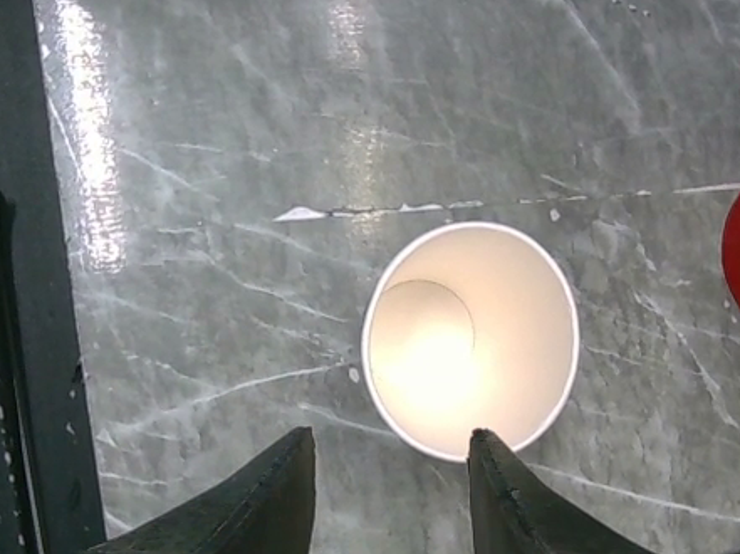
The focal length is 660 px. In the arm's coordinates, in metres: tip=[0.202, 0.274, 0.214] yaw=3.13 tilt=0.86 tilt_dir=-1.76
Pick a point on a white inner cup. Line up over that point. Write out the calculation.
White inner cup: pixel (472, 341)
Where the gripper would land: (332, 384)
Error right in the image ≈ 0.076 m
Error up in the image ≈ 0.022 m
Image right, in the arm's axes = (cos(yaw), sin(yaw)) = (cos(3.13), sin(3.13)) = (-1.000, 0.012)
Image up, in the arm's axes = (-sin(yaw), cos(yaw)) = (-0.012, -1.000)
Move = error right * image right + error up * image up = 0.076 * (-1.000, 0.012) + 0.022 * (-0.012, -1.000) = (-0.076, -0.021) m
New position = tip + move = (0.202, 0.274) + (-0.076, -0.021) = (0.126, 0.253) m
Distance to move = sqrt((-0.076)^2 + (-0.021)^2) = 0.079 m
Lined up before moving (within 0.02 m)? 0.079 >= 0.02, so no
